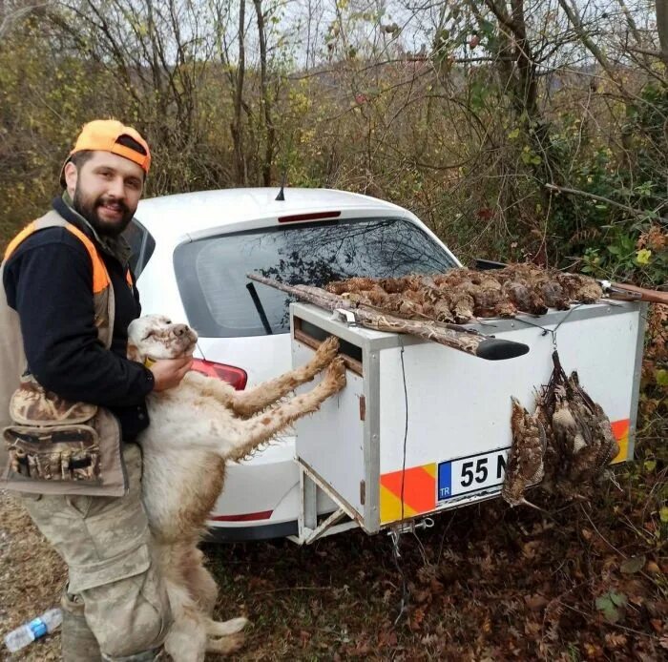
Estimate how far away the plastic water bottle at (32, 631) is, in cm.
319.1
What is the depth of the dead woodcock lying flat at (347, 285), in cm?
274.8
